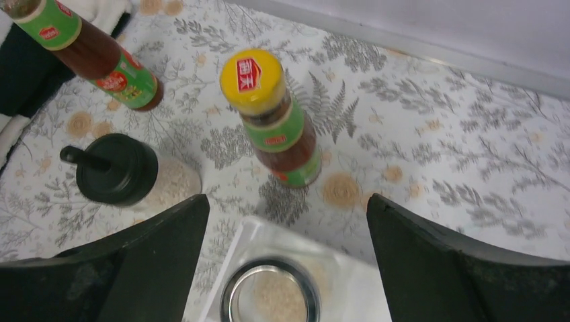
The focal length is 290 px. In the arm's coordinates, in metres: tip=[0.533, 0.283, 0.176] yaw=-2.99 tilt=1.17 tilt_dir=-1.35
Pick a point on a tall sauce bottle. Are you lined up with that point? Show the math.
Tall sauce bottle: at (84, 47)
Where the gripper would land, going straight down: (313, 225)
Offset right in the picture ≈ -0.198 m
Offset up in the picture ≈ 0.157 m
Picture right, in the arm's axes = (cos(yaw), sin(yaw)) = (cos(-2.99), sin(-2.99)) = (-0.989, -0.151)
Picture up, in the arm's axes = (-sin(yaw), cos(yaw)) = (0.151, -0.989)
Move = offset right × picture right + offset up × picture up = -0.198 × (-0.989, -0.151) + 0.157 × (0.151, -0.989) = (0.220, -0.125) m
Goal = tip + move = (0.533, 0.283) + (0.220, -0.125) = (0.753, 0.158) m
Distance to move = √(0.220² + (-0.125)²) = 0.253 m
Lined up (within 0.02 m)? 0.253 ≥ 0.02, so no
